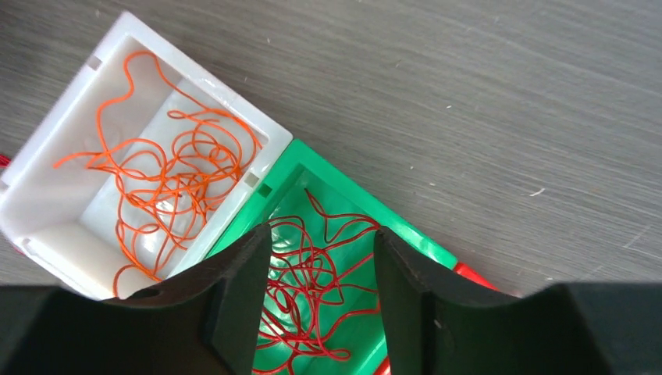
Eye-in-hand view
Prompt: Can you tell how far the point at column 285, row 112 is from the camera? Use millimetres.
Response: Depth: 271 millimetres.

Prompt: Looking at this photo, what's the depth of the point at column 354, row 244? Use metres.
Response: The depth is 0.272 metres.

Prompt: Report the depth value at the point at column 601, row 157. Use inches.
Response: Roughly 10.9 inches from the viewpoint.

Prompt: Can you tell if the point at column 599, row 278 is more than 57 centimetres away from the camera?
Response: No.

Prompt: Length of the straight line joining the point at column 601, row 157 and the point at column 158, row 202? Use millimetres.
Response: It's about 364 millimetres.

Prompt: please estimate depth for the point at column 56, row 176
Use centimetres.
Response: 21.5 centimetres or so.

